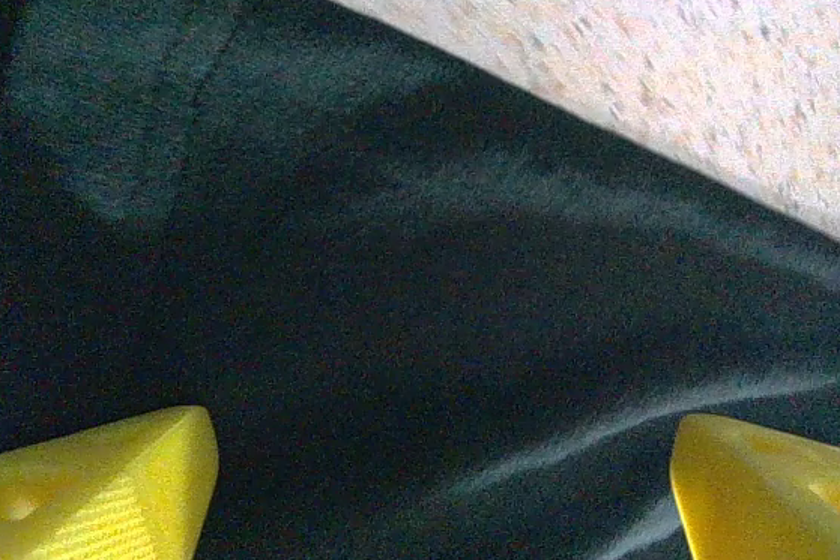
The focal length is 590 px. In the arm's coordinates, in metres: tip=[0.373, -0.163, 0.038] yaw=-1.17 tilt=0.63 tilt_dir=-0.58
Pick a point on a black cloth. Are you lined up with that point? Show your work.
Black cloth: at (445, 308)
Spot straight below the gripper: (382, 393)
Offset right in the image ≈ 0.014 m
Offset up in the image ≈ 0.015 m
Image right, in the arm's axes = (cos(yaw), sin(yaw)) = (cos(-1.17), sin(-1.17)) = (0.390, -0.921)
Image up, in the arm's axes = (-sin(yaw), cos(yaw)) = (0.921, 0.390)
Move = offset right × image right + offset up × image up = 0.014 × (0.390, -0.921) + 0.015 × (0.921, 0.390) = (0.019, -0.007) m
New position = tip + move = (0.373, -0.163) + (0.019, -0.007) = (0.392, -0.170) m
Distance to move = √(0.019² + (-0.007)²) = 0.02025 m
Lined up (within 0.02 m)? 0.02025 ≥ 0.02, so no
